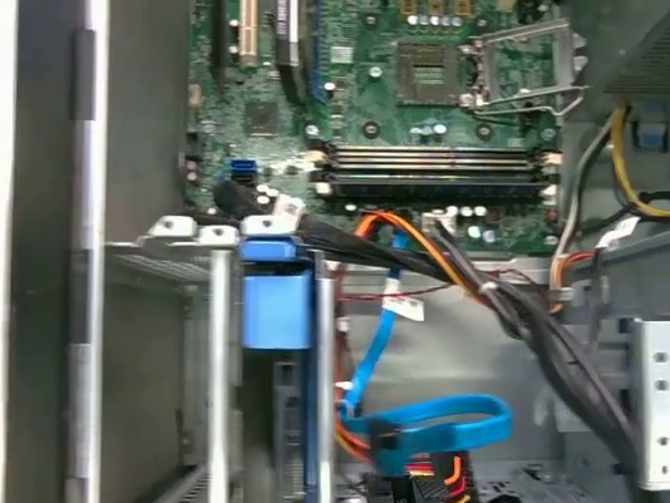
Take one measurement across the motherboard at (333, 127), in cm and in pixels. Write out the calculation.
True span ≈ 24.2 cm
Edges: (188, 127), (557, 127)
Span in pixels = 557 - 188 = 369 px
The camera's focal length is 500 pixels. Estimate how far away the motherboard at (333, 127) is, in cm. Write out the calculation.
Distance from the camera = focal length · true span / span in pixels = 500 · 24.2 / 369 = 32.8 cm
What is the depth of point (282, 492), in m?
0.180
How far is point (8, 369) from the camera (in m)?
0.158
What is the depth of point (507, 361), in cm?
34.0
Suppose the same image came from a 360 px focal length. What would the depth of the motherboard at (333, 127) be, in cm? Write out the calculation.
Distance from the camera = focal length · true span / span in pixels = 360 · 24.2 / 369 = 23.6 cm
